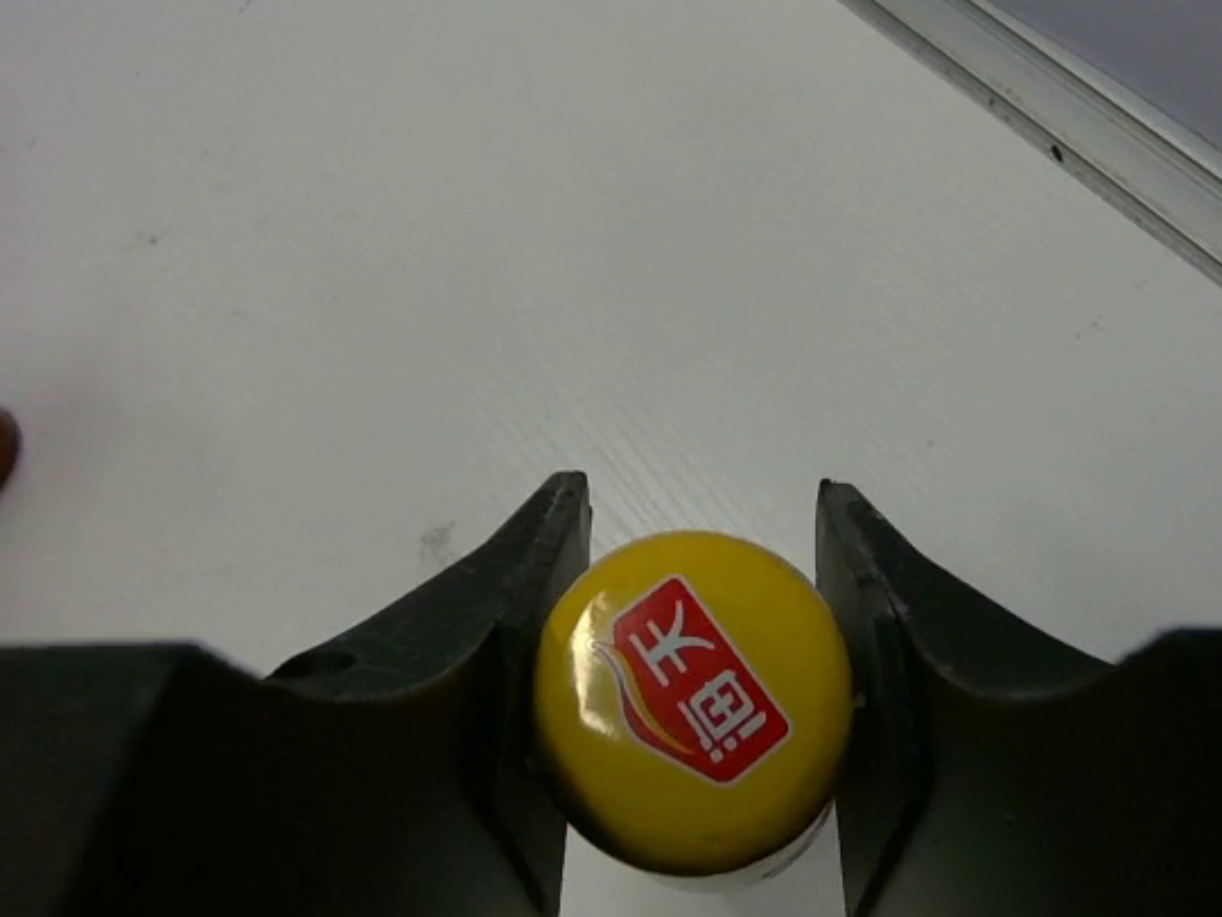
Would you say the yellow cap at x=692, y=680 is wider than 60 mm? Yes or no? no
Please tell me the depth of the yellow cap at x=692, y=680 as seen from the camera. 9 cm
